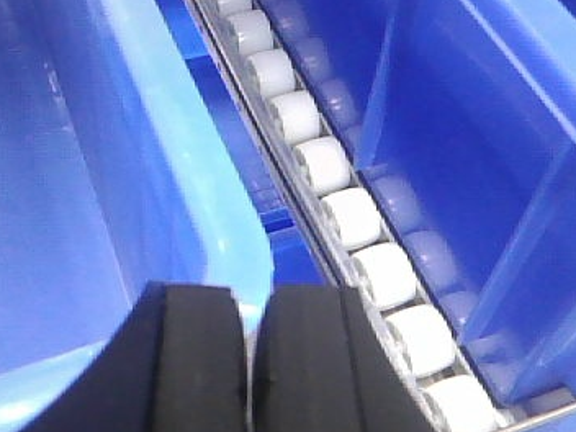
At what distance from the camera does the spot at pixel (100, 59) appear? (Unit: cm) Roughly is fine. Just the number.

28

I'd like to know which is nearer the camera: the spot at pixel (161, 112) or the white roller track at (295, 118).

spot at pixel (161, 112)

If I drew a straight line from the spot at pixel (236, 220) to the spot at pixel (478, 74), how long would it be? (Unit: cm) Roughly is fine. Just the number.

13

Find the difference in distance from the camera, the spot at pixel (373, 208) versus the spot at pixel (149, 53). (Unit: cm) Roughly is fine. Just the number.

19

